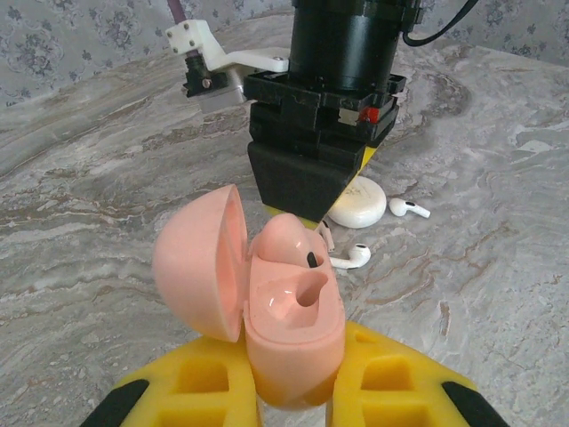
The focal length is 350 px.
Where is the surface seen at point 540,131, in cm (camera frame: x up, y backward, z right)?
(8.8, -36.8, 26.8)

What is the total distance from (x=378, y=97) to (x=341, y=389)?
0.486 ft

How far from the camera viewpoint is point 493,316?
22.2cm

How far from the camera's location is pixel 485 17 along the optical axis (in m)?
0.572

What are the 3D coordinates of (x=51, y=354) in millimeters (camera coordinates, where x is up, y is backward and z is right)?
(-84, -206, -142)

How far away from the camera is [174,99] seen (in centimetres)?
41.9

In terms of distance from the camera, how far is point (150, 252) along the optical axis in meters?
0.259

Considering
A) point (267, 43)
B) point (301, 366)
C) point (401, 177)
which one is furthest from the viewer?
point (267, 43)

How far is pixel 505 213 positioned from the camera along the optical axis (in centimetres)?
28.4

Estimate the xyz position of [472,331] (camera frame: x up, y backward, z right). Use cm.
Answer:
(-7.3, -21.5, 11.4)

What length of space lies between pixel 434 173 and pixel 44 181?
0.357m

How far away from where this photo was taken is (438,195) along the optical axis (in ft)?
0.985

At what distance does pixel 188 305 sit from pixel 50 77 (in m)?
0.526

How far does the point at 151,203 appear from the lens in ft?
0.969

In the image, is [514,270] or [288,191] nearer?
[288,191]

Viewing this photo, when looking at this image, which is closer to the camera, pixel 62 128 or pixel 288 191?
pixel 288 191

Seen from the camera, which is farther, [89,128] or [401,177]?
[89,128]

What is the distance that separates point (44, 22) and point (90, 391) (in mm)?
447

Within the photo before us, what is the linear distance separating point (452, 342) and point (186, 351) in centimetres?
19.0

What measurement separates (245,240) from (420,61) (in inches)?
19.65

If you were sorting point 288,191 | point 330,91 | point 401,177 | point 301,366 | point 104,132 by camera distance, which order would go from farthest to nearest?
1. point 104,132
2. point 401,177
3. point 288,191
4. point 330,91
5. point 301,366

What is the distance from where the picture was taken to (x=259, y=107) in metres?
0.183

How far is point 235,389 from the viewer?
60mm
